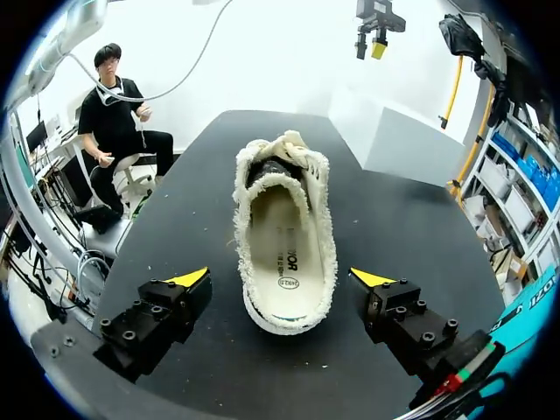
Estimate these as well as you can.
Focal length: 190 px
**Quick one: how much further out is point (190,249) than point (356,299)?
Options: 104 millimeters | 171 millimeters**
104 millimeters

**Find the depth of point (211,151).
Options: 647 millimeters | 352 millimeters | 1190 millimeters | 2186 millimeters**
352 millimeters

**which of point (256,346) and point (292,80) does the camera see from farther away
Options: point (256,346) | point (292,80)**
point (292,80)

